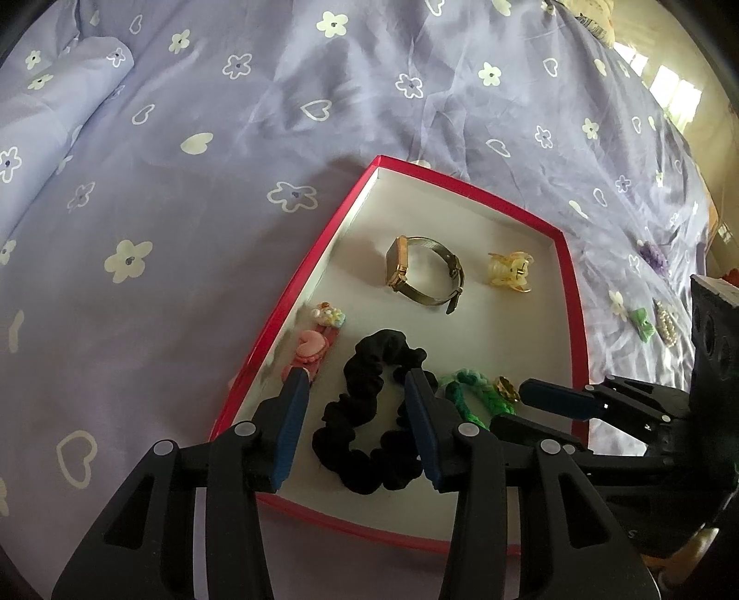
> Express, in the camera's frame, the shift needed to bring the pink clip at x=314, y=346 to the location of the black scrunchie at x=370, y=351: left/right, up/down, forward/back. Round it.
right 3 centimeters, then down 0 centimeters, then back 1 centimeter
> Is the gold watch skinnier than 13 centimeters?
yes
